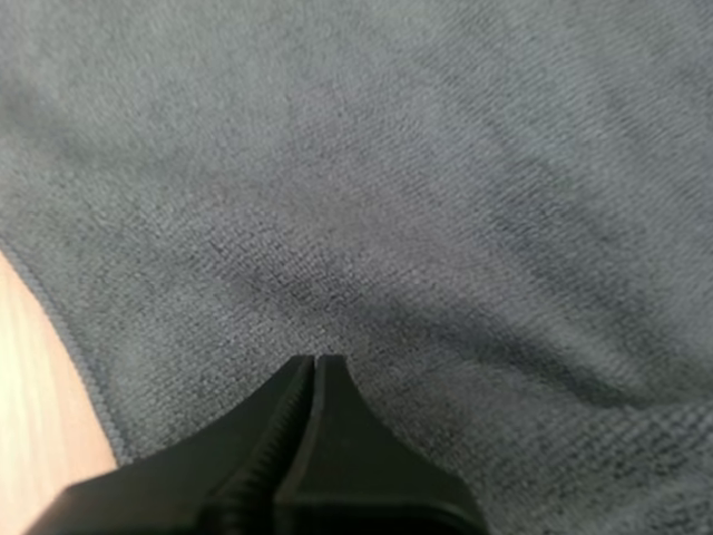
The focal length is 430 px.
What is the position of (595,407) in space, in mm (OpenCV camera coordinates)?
(66, 41, 122)

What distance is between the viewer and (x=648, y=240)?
130 millimetres

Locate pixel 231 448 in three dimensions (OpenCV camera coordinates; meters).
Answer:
(-0.021, 0.029, 0.069)

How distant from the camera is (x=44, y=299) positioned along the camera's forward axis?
138 millimetres

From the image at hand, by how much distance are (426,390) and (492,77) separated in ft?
0.342

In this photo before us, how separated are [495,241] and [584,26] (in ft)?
0.274

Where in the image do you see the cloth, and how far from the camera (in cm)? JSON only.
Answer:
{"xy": [446, 167], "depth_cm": 14.1}

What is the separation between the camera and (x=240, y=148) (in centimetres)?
14.4

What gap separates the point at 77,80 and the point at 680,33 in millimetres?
206

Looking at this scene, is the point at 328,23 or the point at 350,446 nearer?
the point at 350,446

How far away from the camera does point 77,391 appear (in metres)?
0.136

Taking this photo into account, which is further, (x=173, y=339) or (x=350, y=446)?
(x=173, y=339)

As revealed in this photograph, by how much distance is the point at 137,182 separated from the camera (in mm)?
141

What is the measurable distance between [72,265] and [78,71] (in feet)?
0.222

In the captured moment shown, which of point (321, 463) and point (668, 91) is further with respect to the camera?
point (668, 91)

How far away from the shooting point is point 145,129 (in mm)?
144

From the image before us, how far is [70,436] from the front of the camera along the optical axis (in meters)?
0.134

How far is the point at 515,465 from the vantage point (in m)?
0.122
